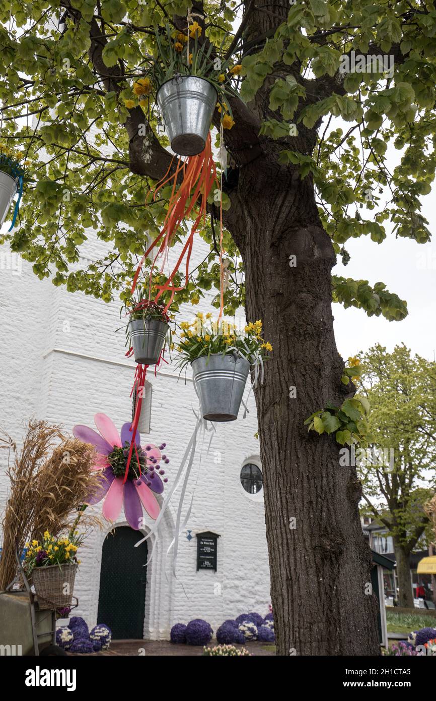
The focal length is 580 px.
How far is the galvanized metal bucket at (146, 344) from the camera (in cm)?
404.3
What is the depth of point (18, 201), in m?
4.141
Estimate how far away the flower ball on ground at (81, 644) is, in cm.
926.6
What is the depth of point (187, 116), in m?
2.777
